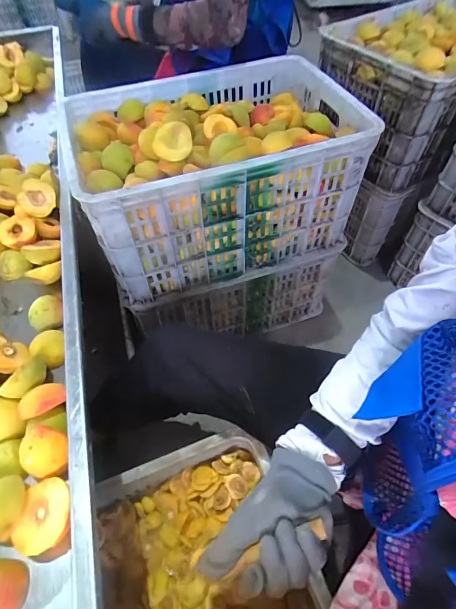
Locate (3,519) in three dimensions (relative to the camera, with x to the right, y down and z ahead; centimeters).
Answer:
(-22.9, 21.9, 36.0)

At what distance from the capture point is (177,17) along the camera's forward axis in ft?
2.074

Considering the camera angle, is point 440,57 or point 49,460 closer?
point 49,460

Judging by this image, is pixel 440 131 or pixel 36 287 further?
pixel 440 131

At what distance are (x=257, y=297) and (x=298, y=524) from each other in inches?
21.38

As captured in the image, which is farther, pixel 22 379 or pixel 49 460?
pixel 22 379

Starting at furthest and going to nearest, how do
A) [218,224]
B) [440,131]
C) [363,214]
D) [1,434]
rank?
[363,214] → [440,131] → [218,224] → [1,434]

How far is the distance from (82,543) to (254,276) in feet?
1.760

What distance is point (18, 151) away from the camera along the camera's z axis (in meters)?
0.802

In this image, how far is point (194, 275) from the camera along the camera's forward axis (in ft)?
2.339

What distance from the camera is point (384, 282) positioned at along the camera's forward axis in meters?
1.092

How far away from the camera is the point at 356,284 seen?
1.074m

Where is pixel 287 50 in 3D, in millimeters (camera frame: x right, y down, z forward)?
(137, -585, 813)

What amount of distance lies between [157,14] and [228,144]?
29.9cm

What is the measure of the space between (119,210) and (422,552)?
1.759 feet

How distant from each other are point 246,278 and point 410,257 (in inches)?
20.62

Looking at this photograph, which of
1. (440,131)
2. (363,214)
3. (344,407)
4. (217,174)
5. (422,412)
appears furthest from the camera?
(363,214)

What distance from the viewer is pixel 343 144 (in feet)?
1.870

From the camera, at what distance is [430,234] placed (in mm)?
896

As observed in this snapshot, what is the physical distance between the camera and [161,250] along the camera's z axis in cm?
62.9

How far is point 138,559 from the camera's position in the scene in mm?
556

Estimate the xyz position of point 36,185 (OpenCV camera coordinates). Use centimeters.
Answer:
(-33.6, -20.8, 61.7)

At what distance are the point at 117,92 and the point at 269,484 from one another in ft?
2.331
